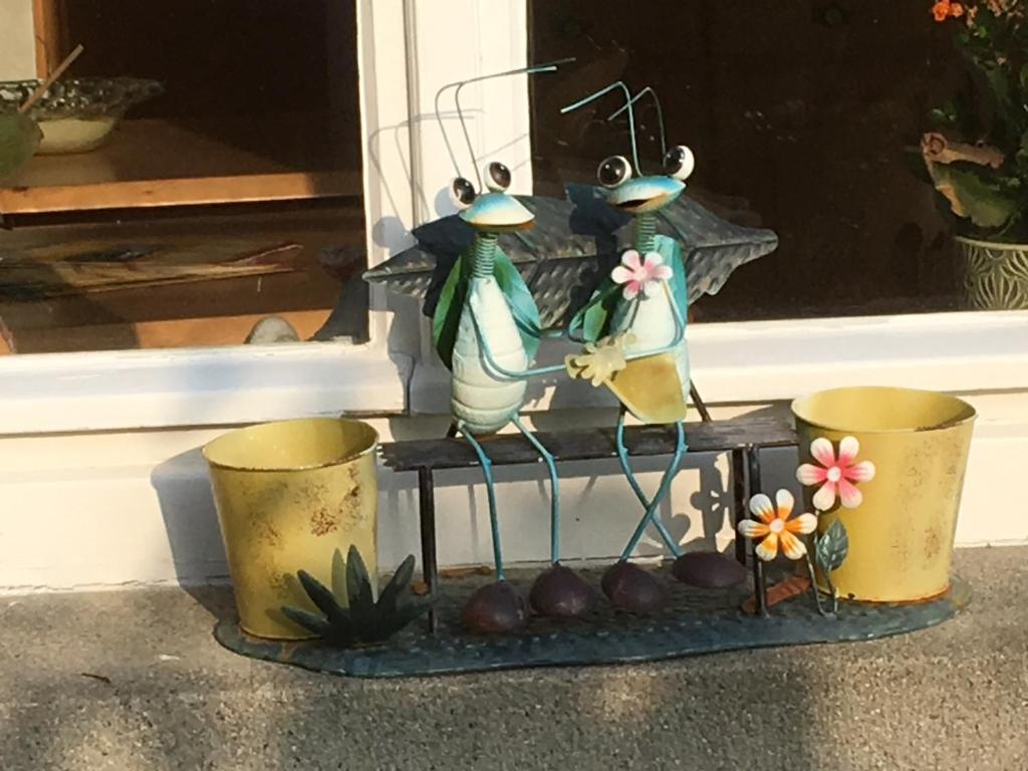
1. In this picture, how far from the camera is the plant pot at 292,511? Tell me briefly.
1.30m or so.
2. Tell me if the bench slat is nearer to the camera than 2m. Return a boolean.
True
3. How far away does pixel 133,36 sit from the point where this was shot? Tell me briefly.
Around 1.65m.
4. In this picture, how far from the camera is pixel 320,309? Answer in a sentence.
I'd estimate 1.49m.
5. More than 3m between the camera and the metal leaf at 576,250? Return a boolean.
False
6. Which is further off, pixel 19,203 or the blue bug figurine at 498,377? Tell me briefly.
Looks like pixel 19,203.
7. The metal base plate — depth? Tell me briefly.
Estimated at 1.32m.
